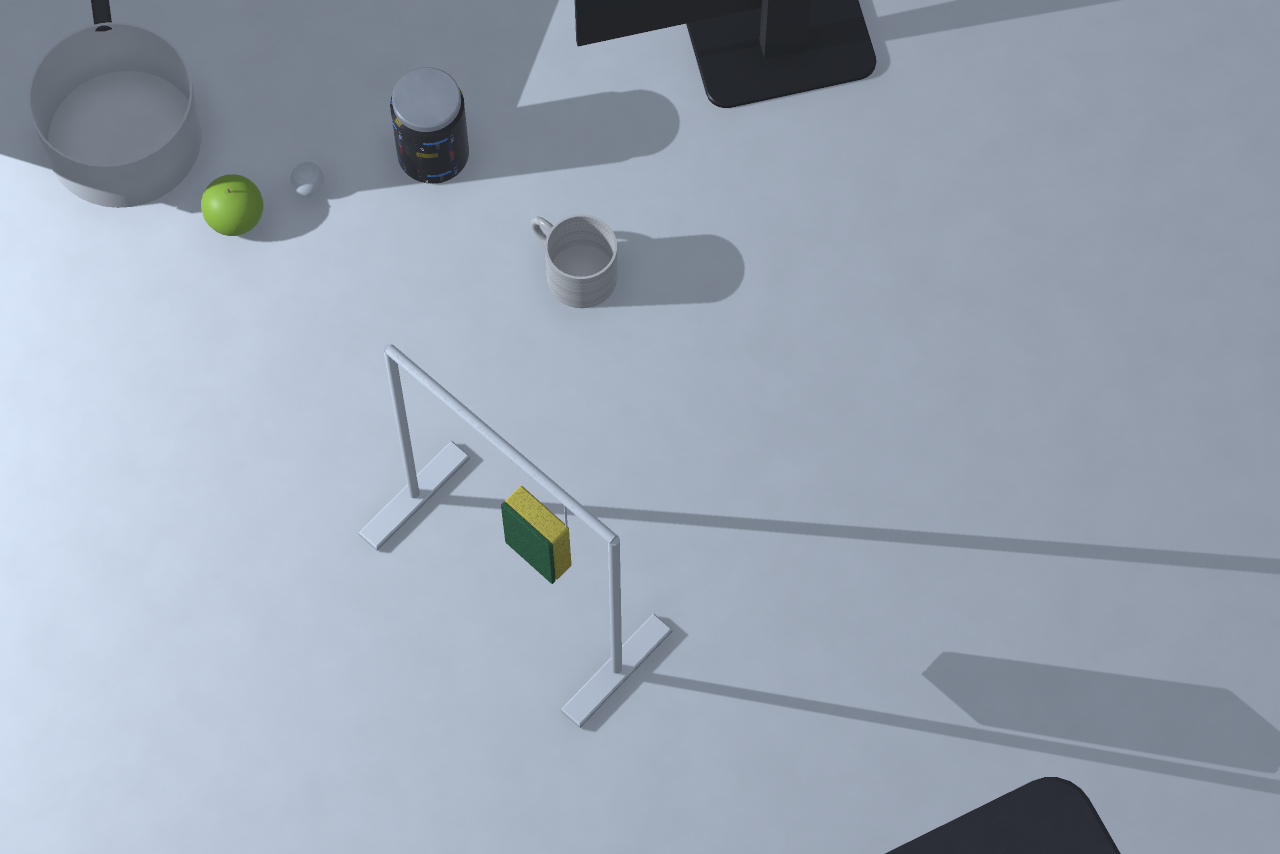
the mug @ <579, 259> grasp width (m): 0.1
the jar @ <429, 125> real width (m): 0.1
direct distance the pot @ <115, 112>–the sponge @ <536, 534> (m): 0.9
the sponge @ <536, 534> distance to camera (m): 3.5
